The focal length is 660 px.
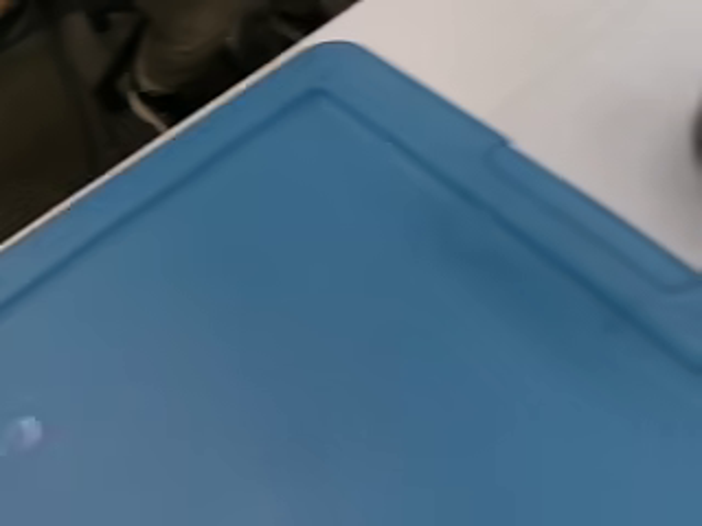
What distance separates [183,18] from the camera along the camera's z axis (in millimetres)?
1243

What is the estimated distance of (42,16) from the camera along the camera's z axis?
2.743 ft

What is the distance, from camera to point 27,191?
1.638 m

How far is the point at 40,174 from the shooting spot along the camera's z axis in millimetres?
1663

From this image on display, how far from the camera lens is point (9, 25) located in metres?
0.818

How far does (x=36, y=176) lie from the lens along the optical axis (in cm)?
166.1
